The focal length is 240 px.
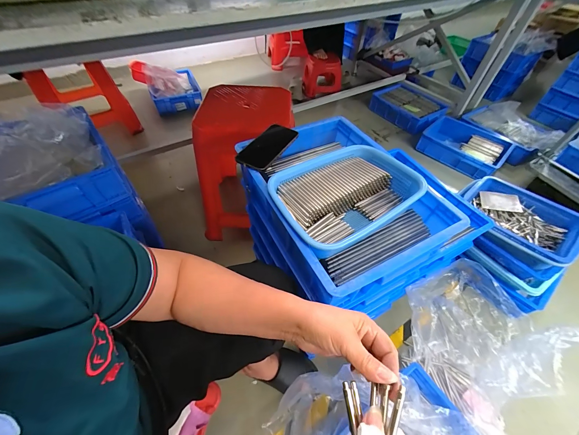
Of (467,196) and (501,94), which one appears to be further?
(501,94)

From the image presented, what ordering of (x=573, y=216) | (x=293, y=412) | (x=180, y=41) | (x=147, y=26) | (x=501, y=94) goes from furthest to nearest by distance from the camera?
(x=501, y=94) → (x=573, y=216) → (x=293, y=412) → (x=180, y=41) → (x=147, y=26)

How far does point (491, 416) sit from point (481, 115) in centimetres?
171.9

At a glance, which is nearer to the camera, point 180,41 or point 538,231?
point 180,41

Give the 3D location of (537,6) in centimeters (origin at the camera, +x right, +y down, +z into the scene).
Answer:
(126.6, -107.9, 125.1)

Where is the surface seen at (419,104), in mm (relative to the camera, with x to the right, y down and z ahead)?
(858, -747, 1619)

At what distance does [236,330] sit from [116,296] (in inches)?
5.93

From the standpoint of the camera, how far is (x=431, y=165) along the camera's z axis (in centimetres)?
143.8

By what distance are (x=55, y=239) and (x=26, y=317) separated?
60 millimetres

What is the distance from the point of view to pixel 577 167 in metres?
1.081

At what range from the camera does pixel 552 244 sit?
30.16 inches

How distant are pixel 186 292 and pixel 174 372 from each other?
0.140 metres

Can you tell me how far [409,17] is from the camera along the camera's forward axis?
212.4 cm

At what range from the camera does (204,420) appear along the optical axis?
0.511 metres

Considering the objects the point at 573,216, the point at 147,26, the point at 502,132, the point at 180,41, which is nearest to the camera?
the point at 147,26

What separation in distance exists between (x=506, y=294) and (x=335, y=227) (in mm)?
741

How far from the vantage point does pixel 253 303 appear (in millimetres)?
321

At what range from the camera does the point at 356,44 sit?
7.289ft

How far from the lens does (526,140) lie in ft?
4.427

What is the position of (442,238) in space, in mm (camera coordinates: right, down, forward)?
(261, 36, 419)

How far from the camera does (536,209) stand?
0.815 metres

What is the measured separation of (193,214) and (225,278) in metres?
0.823

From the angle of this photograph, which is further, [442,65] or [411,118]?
[442,65]
